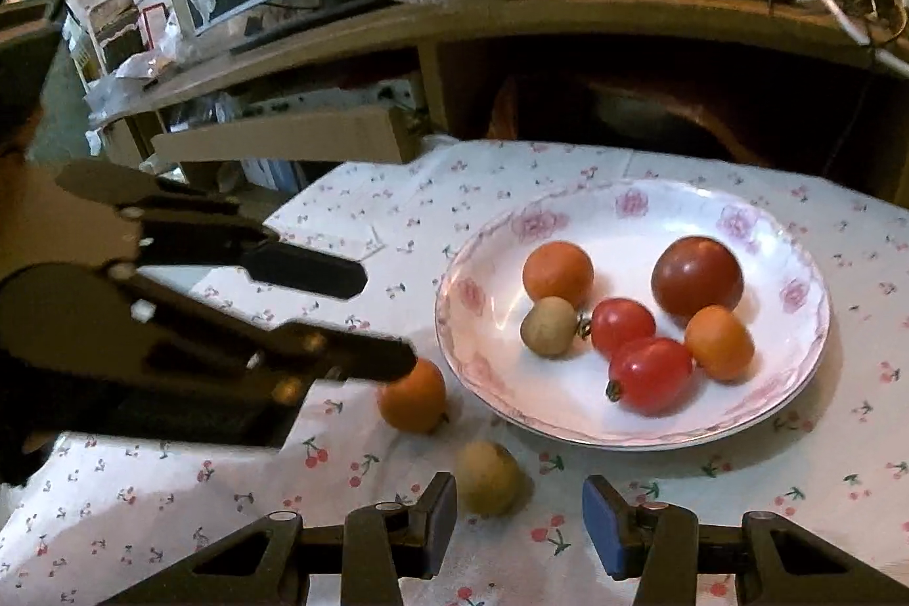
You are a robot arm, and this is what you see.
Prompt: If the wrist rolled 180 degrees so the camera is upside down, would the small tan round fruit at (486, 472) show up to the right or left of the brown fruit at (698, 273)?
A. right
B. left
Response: A

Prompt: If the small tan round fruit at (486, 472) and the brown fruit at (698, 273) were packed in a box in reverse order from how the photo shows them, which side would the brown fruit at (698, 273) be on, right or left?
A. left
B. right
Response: A

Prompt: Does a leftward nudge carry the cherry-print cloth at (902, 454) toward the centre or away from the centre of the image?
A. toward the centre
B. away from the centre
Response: A

